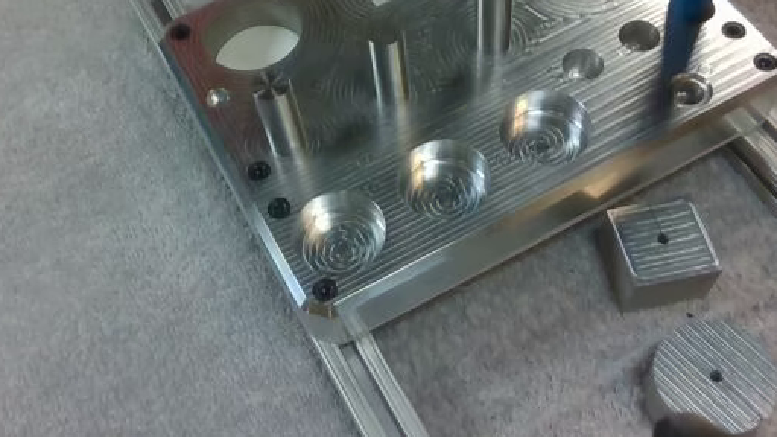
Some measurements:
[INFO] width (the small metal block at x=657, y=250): 46mm
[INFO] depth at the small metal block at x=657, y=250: 408mm
